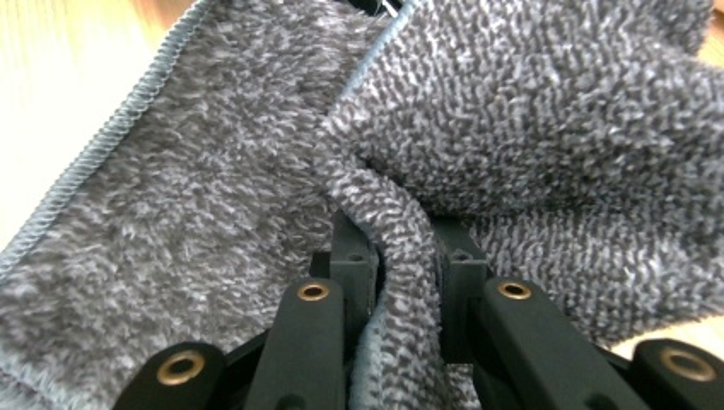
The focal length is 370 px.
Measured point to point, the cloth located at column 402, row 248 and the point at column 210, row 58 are ninety millimetres apart.
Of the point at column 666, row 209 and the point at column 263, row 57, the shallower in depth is the point at column 666, row 209.
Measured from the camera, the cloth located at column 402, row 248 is seventy-six millimetres away.
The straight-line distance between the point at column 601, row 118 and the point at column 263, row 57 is one hundred millimetres.
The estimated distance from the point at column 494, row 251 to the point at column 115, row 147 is one hundred nine millimetres.
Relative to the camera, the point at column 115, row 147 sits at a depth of one hundred seven millimetres.
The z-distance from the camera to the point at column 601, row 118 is ninety-four millimetres.
